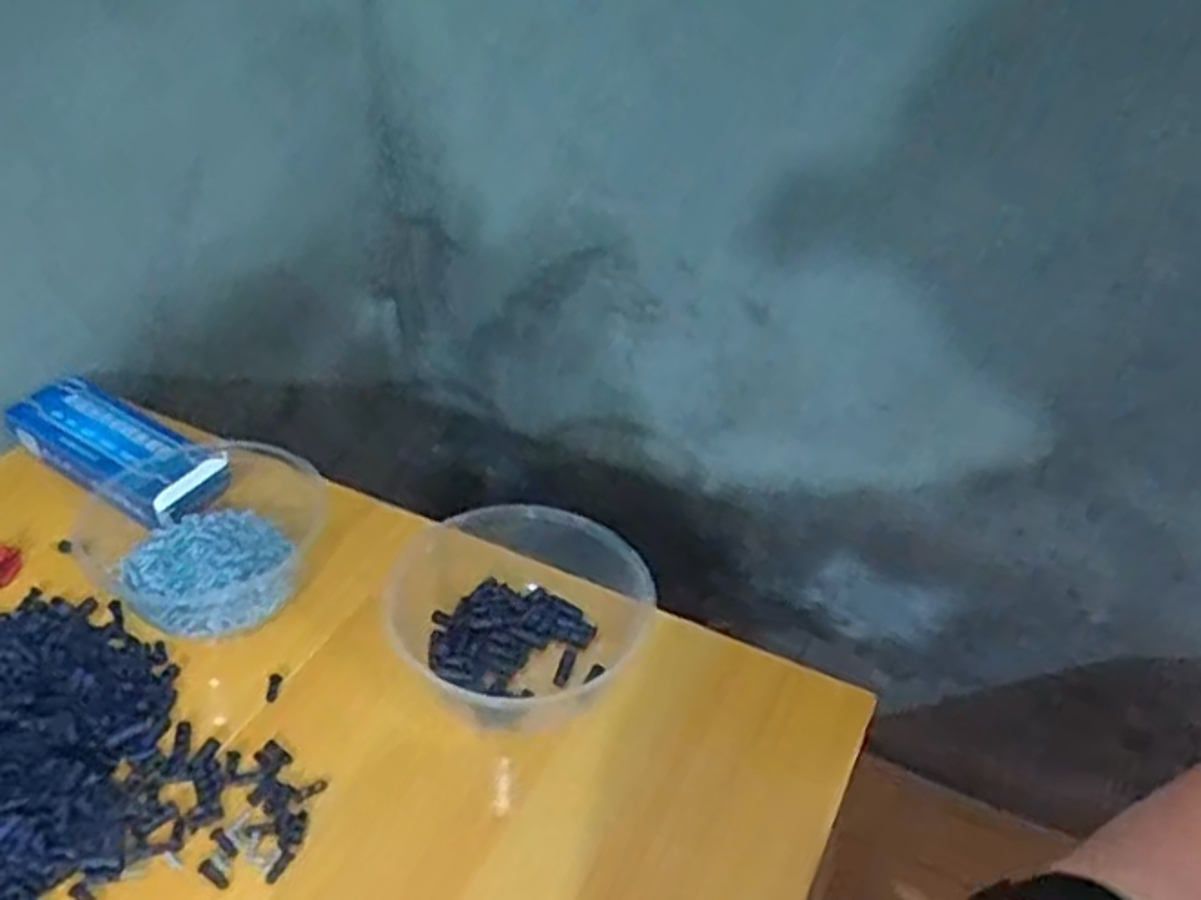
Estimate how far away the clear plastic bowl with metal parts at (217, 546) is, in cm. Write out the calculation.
Edges: (71, 536), (320, 536)
Real span ~ 15.1 cm
Span in pixels = 320 - 71 = 249 px
Focal length ~ 1030 px
Distance = focal length * real span / span in pixels = 1030 * 15.1 / 249 = 62.5 cm
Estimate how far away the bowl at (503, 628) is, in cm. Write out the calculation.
Edges: (384, 607), (656, 607)
Real span ~ 15.5 cm
Span in pixels = 656 - 384 = 272 px
Distance = focal length * real span / span in pixels = 1030 * 15.5 / 272 = 58.7 cm
